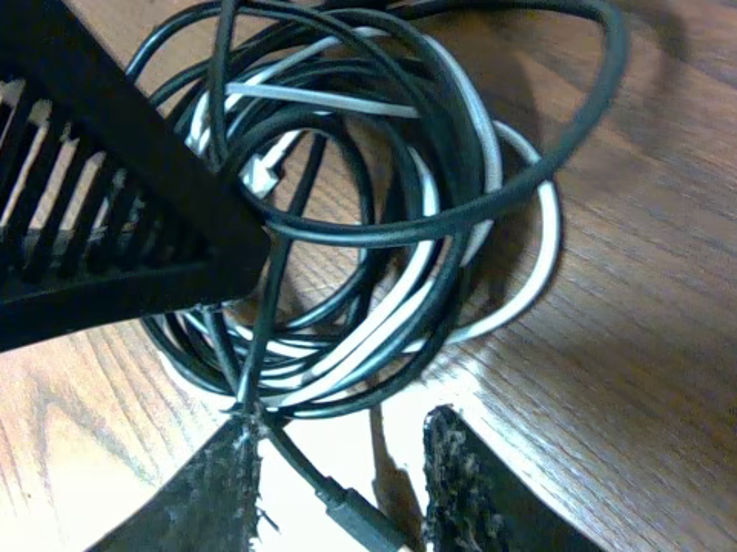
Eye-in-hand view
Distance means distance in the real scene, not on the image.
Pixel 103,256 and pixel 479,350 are 9.4 cm apart.
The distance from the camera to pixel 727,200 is 11.2 cm.
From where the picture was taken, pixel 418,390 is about 14.1 cm away.
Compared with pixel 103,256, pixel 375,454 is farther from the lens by 6.5 cm.
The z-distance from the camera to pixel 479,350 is 13.4 cm.
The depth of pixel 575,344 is 12.3 cm.
